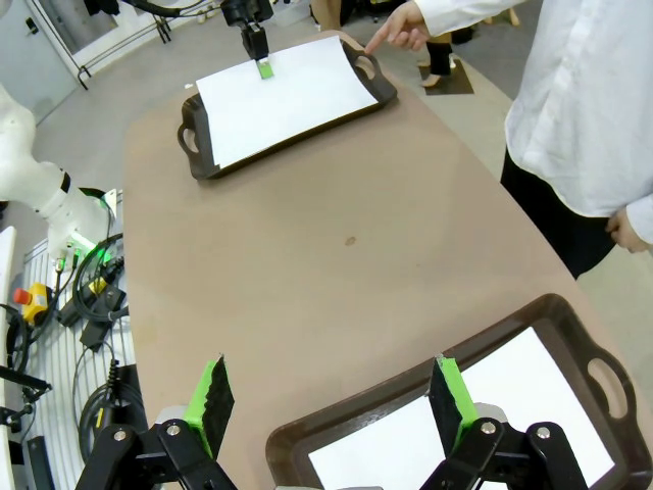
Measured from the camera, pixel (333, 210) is 474 mm away.
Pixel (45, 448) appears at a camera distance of 482 mm.
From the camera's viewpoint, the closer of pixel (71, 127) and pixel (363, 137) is pixel (363, 137).
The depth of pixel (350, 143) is 510 mm.
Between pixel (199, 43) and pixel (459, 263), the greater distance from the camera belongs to pixel (199, 43).
